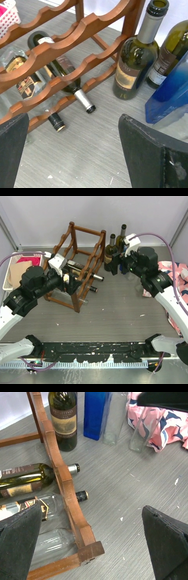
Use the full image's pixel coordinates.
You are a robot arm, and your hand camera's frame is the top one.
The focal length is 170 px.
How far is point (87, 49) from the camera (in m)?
0.572
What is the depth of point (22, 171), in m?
0.439
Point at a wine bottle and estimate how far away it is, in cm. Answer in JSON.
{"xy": [137, 62], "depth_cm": 32.5}
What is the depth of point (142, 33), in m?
0.280
